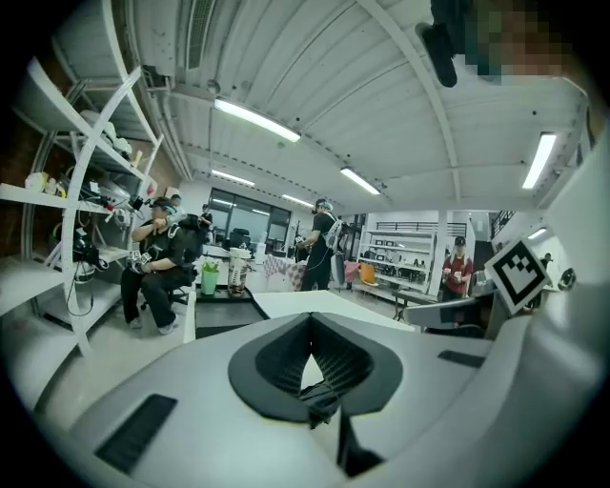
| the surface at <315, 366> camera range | 0.9 feet |
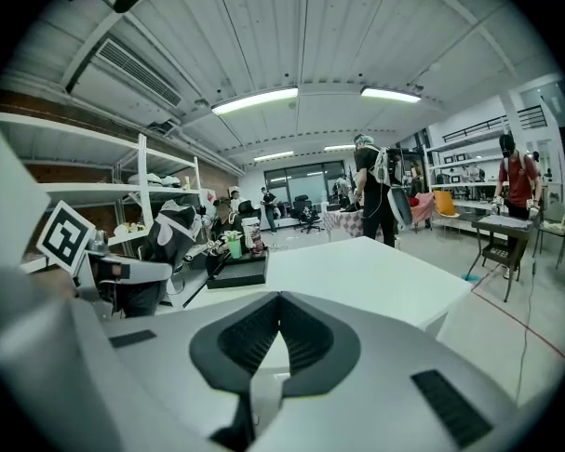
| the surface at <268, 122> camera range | 9.0 feet |
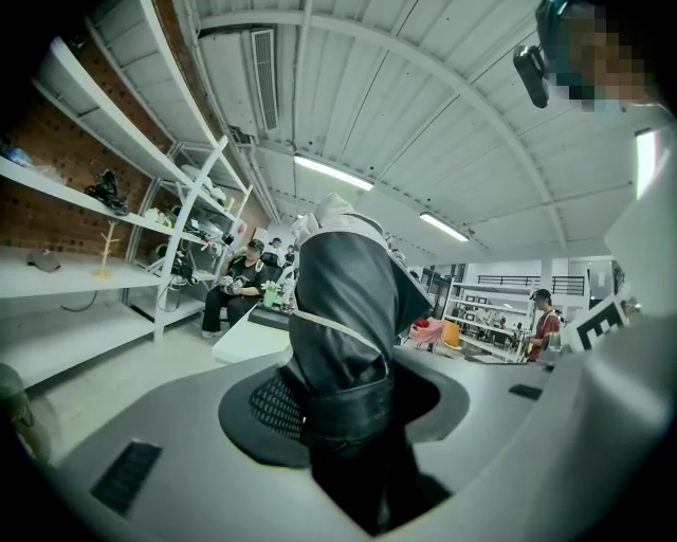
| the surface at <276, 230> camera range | 16.9 feet |
